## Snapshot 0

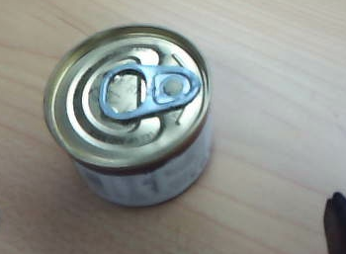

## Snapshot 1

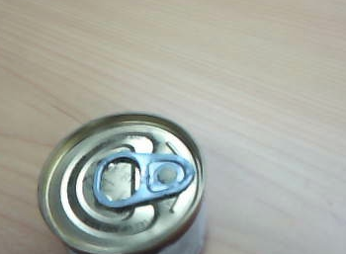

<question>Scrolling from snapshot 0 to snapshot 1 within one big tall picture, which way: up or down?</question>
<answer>up</answer>
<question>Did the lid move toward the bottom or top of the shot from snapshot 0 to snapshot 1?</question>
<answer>bottom</answer>
